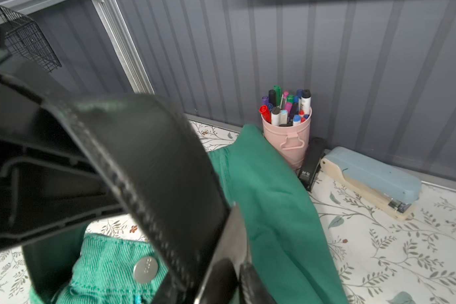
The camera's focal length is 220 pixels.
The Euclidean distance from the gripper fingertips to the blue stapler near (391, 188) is 37.2 cm.
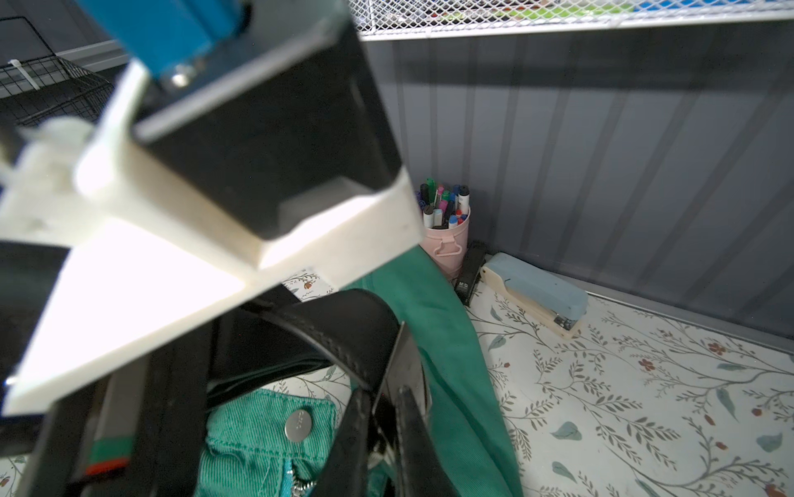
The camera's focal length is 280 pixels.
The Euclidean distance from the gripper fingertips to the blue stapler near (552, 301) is 36.9 cm.
